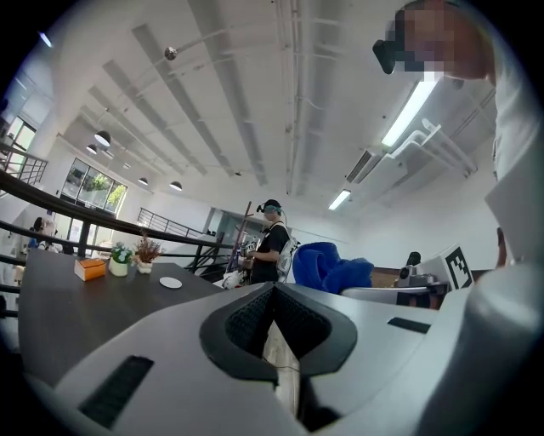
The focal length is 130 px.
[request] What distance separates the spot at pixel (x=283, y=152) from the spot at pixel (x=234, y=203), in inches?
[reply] ~115.9 inches
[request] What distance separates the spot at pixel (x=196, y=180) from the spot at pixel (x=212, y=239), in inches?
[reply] ~123.3 inches
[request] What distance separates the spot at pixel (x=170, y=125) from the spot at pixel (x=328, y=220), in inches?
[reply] ~249.5 inches
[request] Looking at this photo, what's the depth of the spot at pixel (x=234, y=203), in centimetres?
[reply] About 517.0 centimetres.
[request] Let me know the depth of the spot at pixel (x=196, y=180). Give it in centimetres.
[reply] The spot at pixel (x=196, y=180) sits about 553.6 centimetres away.
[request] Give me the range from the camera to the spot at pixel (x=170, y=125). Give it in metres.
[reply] The depth is 2.847 metres.
